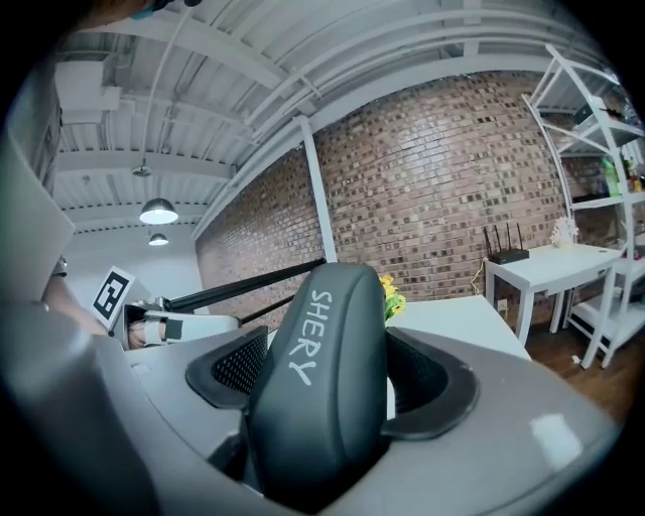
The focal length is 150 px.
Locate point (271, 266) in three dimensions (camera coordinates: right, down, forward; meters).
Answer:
(-0.725, 0.174, 2.032)

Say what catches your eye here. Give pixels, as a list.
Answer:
- case [323, 383]

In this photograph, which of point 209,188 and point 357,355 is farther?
point 209,188

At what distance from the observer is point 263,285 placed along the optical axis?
928mm

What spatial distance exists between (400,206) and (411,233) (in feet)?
0.758

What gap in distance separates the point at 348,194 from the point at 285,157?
39.75 inches

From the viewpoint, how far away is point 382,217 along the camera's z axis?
1185 millimetres

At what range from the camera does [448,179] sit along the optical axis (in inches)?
33.91

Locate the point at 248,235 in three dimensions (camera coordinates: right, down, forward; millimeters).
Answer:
(-1208, -299, 2272)

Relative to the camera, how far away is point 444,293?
97.6 cm

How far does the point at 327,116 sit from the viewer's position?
1292 mm

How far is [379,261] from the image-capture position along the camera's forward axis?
4.095 ft

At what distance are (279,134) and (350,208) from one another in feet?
3.996

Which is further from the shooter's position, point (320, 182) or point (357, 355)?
point (320, 182)

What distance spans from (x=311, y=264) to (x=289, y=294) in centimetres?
76.3

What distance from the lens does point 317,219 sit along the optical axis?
1.528 m

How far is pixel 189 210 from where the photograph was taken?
10.090 ft

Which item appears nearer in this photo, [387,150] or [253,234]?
[387,150]
